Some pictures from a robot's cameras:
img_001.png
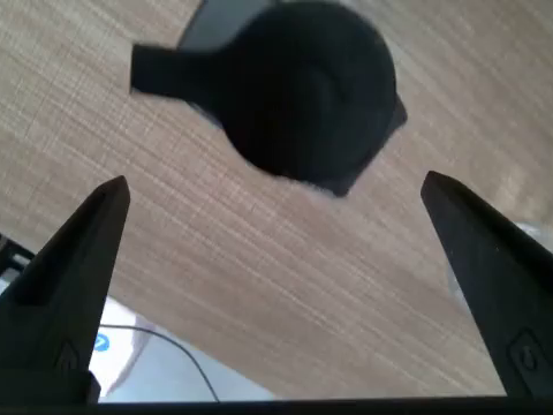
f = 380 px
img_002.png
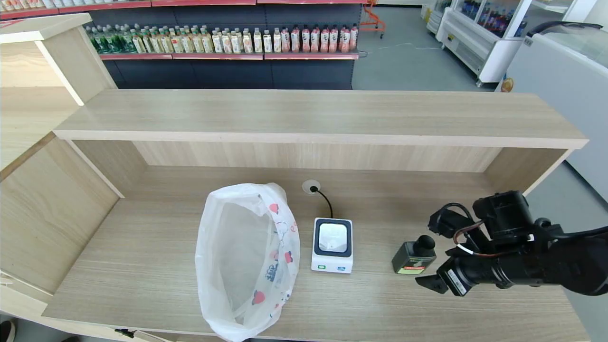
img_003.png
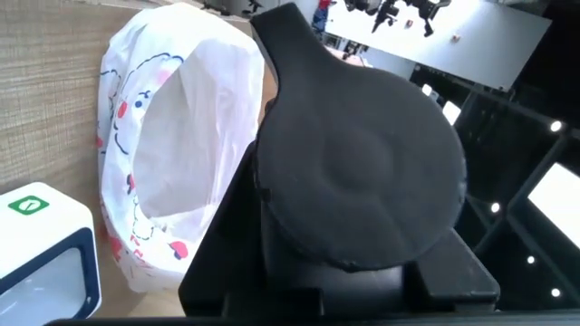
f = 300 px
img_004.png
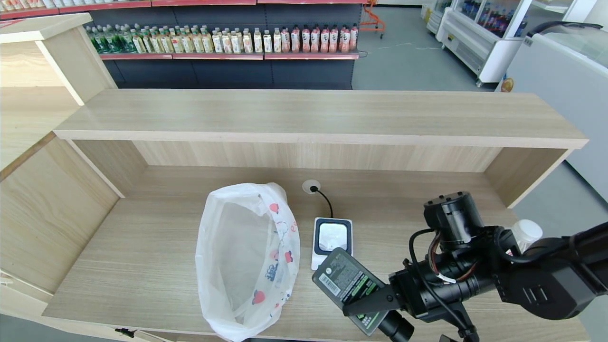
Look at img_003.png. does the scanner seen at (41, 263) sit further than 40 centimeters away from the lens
Nope.
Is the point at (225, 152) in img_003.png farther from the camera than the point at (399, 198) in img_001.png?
Yep.
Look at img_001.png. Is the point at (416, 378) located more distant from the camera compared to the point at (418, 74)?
Yep.
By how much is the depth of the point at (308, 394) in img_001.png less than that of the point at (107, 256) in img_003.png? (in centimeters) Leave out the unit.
12.5
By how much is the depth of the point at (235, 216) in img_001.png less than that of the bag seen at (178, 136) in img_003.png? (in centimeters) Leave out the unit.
22.5
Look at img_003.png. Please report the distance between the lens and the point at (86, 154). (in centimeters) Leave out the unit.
28.0
